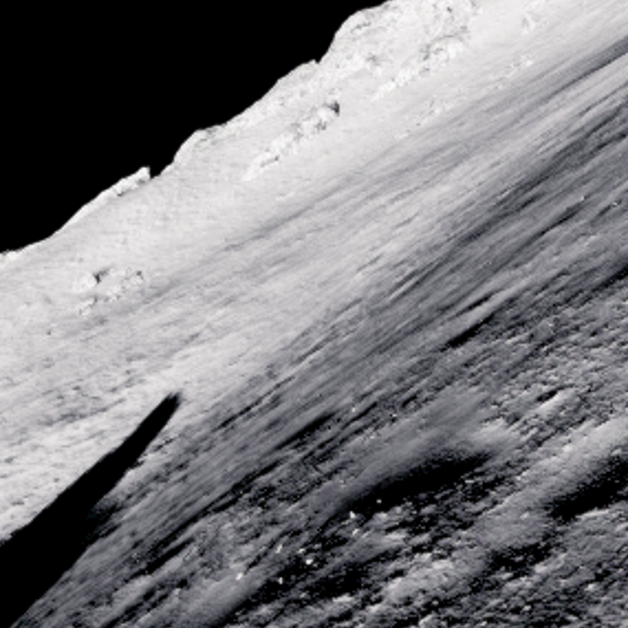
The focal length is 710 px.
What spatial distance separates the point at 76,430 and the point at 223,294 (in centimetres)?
1154

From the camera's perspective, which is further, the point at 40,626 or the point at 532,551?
the point at 40,626

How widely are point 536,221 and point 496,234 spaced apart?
80.7 inches

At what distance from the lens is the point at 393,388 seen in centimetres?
701

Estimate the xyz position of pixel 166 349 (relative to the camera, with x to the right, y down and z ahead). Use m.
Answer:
(-7.89, 1.87, 42.56)

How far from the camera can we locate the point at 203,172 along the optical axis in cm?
8155

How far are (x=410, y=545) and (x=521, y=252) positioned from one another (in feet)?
19.9

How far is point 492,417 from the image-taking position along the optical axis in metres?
4.15

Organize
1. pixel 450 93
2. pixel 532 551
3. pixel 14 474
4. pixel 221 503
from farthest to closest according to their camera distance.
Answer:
1. pixel 450 93
2. pixel 14 474
3. pixel 221 503
4. pixel 532 551

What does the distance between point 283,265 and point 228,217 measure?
28868 mm

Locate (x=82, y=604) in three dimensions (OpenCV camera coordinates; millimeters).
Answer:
(-2374, 3108, 8401)

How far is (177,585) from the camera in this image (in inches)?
231

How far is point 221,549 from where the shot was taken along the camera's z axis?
5874 mm

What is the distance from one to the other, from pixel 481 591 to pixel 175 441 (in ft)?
80.5

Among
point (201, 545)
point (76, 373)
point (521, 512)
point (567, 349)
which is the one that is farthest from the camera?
point (76, 373)

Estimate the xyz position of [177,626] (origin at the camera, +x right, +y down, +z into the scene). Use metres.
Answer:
(-0.81, 1.97, 4.82)

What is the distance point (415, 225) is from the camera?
92.6 ft

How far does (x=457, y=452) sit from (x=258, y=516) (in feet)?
7.99

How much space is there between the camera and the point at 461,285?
1049cm

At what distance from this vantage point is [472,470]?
374cm

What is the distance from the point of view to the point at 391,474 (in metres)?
4.48

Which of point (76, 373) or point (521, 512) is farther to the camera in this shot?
point (76, 373)
